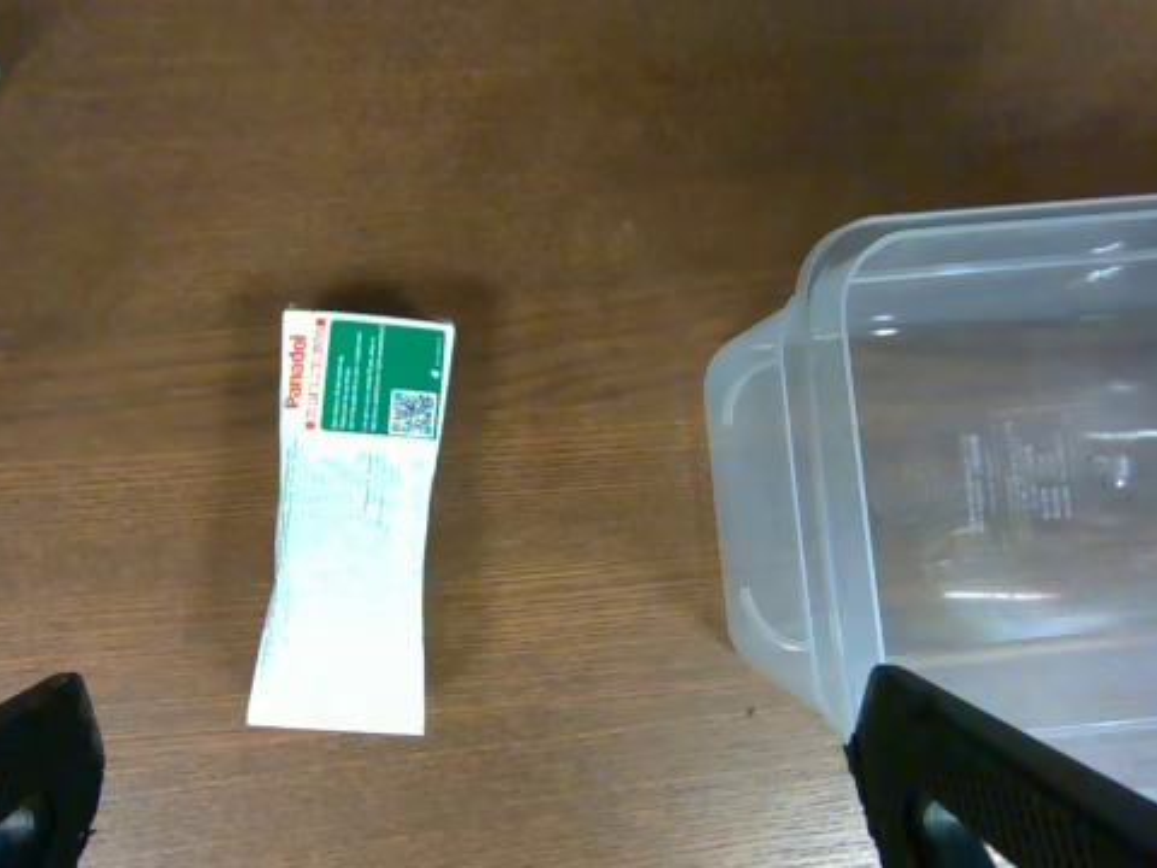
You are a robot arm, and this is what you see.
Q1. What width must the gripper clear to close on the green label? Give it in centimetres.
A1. Around 3.3cm

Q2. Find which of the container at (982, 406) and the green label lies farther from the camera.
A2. The container

